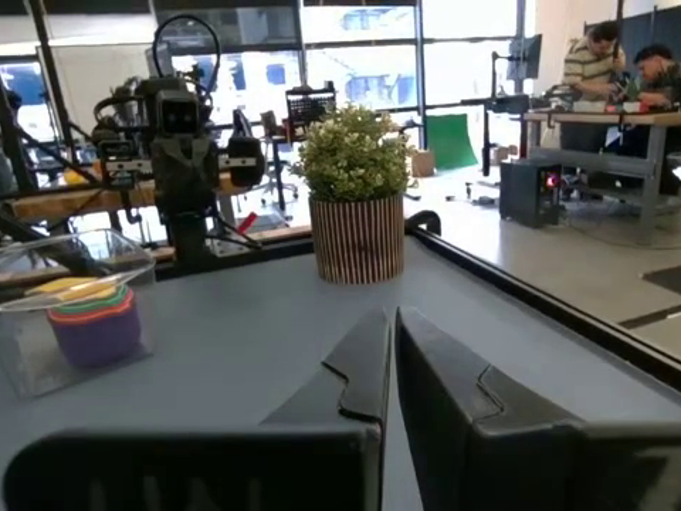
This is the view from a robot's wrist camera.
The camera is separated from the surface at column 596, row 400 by 35.0 centimeters.
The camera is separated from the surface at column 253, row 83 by 381.6 centimeters.
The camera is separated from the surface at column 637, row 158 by 224.0 centimeters.
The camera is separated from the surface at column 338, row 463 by 3.6 centimeters.
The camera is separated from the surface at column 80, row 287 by 41.7 centimeters.
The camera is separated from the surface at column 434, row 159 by 404.7 centimeters.
